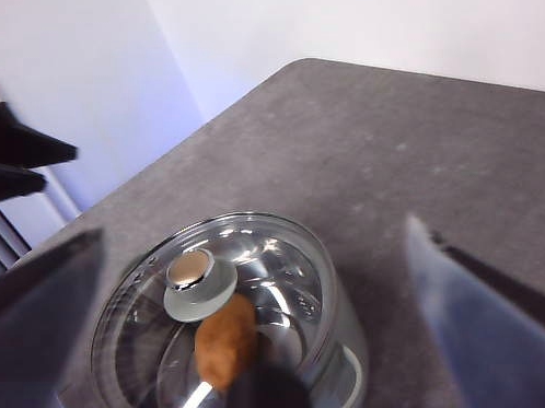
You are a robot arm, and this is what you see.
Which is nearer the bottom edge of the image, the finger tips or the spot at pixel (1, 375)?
The spot at pixel (1, 375) is nearer the bottom of the image than the finger tips.

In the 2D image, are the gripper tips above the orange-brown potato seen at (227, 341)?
Yes.

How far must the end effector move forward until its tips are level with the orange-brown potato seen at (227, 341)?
For the fingertips to be even with the orange-brown potato seen at (227, 341), the arm must advance 248 mm.

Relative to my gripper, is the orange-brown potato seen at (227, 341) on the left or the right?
With the gripper as reference, the orange-brown potato seen at (227, 341) sits to the left.

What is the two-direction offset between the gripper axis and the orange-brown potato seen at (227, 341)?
Aligning the claw with the orange-brown potato seen at (227, 341) in the end effector's frame takes 29 mm to the left and 267 mm down.

